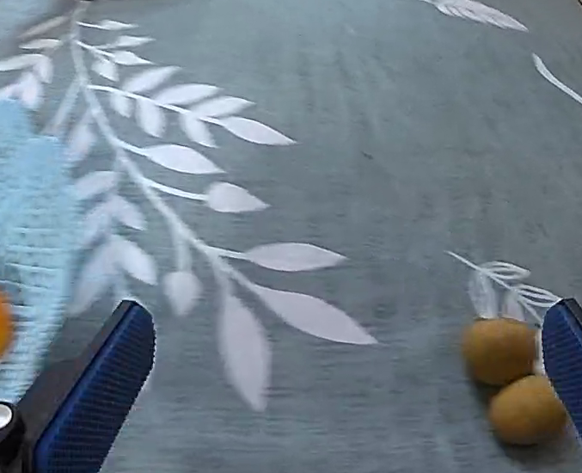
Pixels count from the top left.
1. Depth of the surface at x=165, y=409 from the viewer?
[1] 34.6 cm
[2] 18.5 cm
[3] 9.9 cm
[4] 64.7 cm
2
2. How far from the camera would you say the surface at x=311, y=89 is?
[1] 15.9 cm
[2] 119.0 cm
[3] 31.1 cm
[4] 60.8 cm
3
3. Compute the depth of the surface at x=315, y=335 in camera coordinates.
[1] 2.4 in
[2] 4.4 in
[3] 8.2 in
3
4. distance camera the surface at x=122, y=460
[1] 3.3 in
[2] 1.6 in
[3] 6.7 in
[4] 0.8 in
3
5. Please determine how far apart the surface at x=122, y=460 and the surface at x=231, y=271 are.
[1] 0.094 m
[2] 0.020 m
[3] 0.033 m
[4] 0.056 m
1
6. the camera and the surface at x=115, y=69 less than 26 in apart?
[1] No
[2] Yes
2
